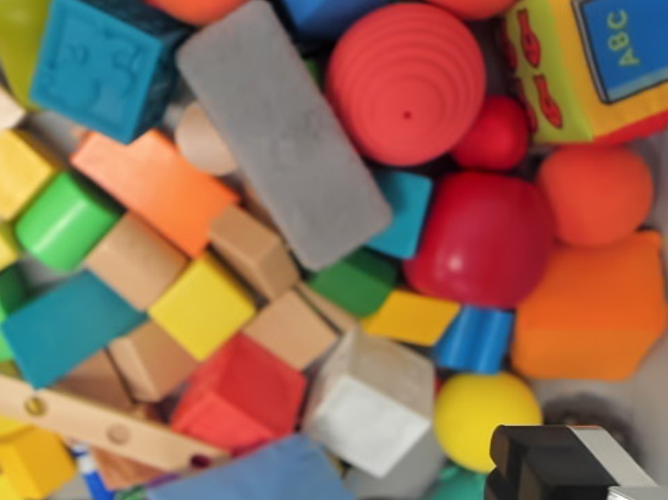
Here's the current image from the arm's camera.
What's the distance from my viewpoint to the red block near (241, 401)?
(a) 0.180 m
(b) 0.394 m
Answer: b
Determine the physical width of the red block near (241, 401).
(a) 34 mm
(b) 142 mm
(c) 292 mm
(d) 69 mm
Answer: d
